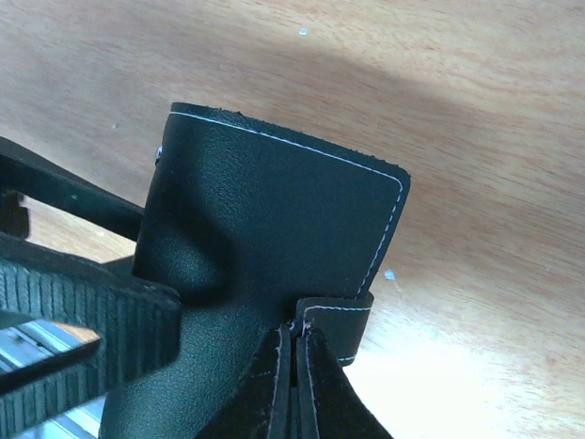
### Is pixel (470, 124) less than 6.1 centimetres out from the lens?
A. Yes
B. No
B

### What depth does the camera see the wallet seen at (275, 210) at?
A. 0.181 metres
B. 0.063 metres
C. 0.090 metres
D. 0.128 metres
C

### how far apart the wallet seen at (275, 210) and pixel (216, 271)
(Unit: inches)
0.8 inches

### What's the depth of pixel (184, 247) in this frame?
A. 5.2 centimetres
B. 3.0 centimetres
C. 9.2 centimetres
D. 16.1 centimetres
C

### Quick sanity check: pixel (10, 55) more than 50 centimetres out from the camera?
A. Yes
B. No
B

